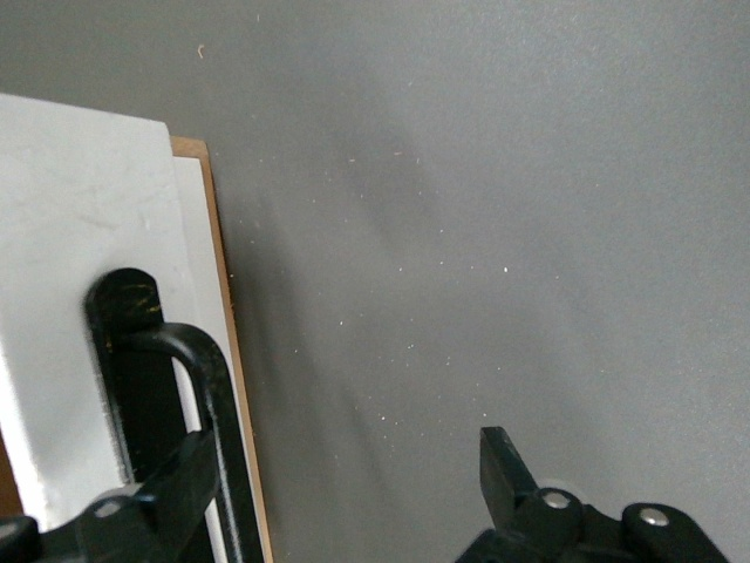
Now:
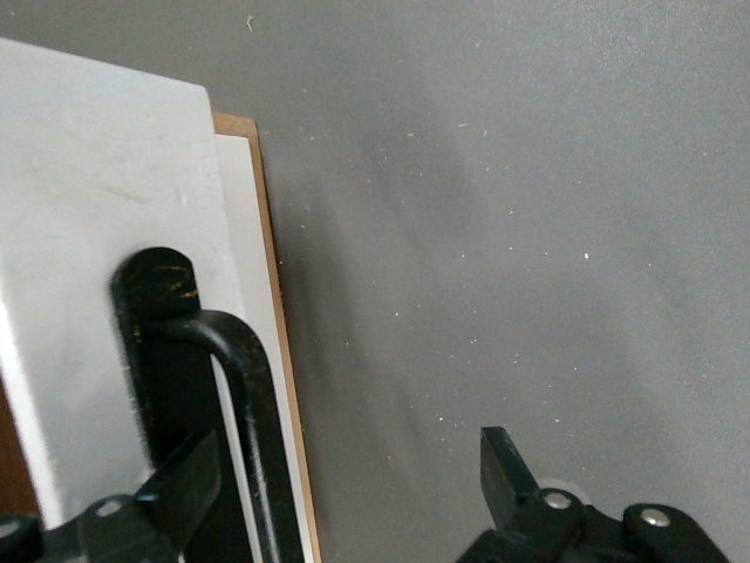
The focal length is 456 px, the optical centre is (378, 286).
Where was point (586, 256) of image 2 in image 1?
[505, 269]
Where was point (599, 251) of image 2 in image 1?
[516, 265]
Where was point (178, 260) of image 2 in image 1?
[144, 279]
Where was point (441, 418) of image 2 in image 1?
[383, 417]
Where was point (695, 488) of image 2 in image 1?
[598, 468]
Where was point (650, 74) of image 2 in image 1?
[553, 117]
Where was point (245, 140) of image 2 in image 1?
[197, 161]
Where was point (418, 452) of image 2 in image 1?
[363, 450]
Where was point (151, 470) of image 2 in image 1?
[120, 468]
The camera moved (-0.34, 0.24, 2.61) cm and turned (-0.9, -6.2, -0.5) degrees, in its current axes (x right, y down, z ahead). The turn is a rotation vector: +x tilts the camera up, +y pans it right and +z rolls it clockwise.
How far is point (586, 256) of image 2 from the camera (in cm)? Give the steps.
Same point in image 1: (505, 269)
Lens distortion: small
With the camera's turn undone = (505, 269) rotated by (0.9, 6.2, 0.5) degrees = (560, 262)
Parallax in x = 560 - 586 = -26 px
Pixels from centre = 560 - 378 = 182 px
Depth = (focal length * move right - pixels from centre * move ahead) / parallax = (456 * (-0.34) - 182 * 2.61) / (-26) = (-155.04 - 475.02) / (-26) = -630.06 / (-26) = 24.2 cm
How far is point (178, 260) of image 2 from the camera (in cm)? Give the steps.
Same point in image 1: (144, 279)
Lens distortion: small
With the camera's turn undone = (144, 279) rotated by (0.9, 6.2, 0.5) degrees = (203, 271)
Parallax in x = 203 - 178 = 25 px
Pixels from centre = 203 - 378 = -175 px
Depth = (focal length * move right - pixels from centre * move ahead) / parallax = (456 * (-0.34) - (-175) * 2.61) / 25 = (-155.04 - (-456.75)) / 25 = 301.71 / 25 = 12.1 cm
